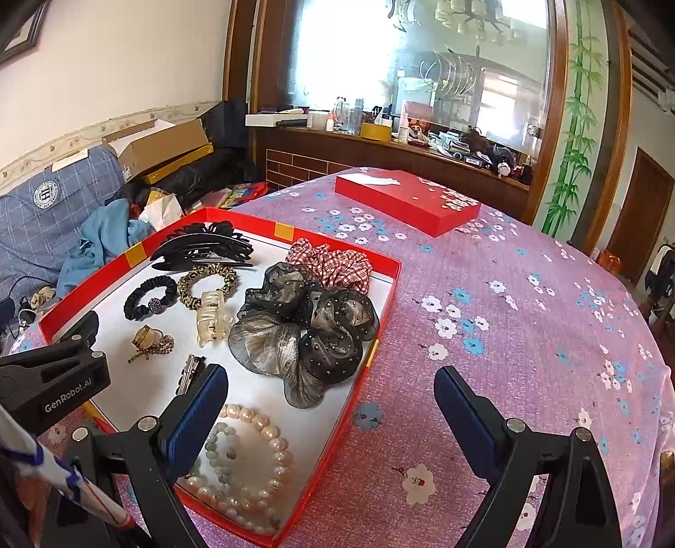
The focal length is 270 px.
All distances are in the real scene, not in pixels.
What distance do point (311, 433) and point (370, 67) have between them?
1.28m

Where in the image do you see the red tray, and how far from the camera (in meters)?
(336, 433), 0.134 meters

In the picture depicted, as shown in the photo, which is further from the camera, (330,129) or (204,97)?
(204,97)

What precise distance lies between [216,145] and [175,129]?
303 mm

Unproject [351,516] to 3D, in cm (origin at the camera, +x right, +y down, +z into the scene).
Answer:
(0.9, 13.3, 10.5)

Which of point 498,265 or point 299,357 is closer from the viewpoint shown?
point 299,357

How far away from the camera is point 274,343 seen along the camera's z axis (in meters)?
0.16

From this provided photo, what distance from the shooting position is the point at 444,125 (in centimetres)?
85.3

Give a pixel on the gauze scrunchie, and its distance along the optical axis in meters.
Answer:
(309, 331), 0.167 meters

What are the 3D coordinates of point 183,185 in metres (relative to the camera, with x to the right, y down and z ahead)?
(-0.579, -0.345, 0.870)

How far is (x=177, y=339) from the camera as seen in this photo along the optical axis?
0.607 feet

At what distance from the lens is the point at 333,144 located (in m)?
0.93

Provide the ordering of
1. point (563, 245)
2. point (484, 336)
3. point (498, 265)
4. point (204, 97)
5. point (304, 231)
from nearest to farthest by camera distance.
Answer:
point (484, 336) < point (304, 231) < point (498, 265) < point (563, 245) < point (204, 97)

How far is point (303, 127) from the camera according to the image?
3.227 feet

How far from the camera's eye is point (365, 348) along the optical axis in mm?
182

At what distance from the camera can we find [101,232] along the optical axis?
65.3 cm

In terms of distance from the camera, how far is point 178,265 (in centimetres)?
24.6

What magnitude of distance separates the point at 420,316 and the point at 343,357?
0.13m

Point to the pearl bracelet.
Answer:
(265,446)

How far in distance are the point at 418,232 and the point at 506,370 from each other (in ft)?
0.88
